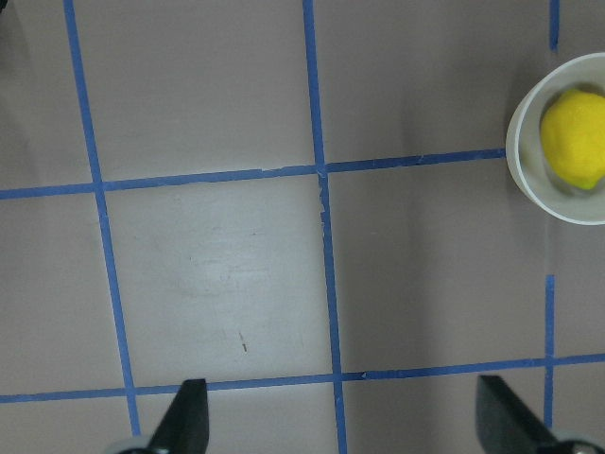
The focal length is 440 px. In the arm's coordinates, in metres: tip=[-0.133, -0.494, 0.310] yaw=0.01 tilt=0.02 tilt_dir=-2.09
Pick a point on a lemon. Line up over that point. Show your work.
Lemon: at (572, 128)
Where the gripper would land: (320, 244)
Gap right in the image ≈ 0.231 m
Gap up in the image ≈ 0.113 m
Image right, in the arm's axes = (cos(yaw), sin(yaw)) = (cos(0.01), sin(0.01)) = (1.000, 0.010)
Image up, in the arm's axes = (-sin(yaw), cos(yaw)) = (-0.010, 1.000)
Move = gap right * image right + gap up * image up = 0.231 * (1.000, 0.010) + 0.113 * (-0.010, 1.000) = (0.230, 0.115) m
Goal = tip + move = (-0.133, -0.494) + (0.230, 0.115) = (0.097, -0.379) m
Length of the move = sqrt(0.230^2 + 0.115^2) = 0.257 m
Lined up to begin with (within 0.02 m)? 0.257 >= 0.02, so no
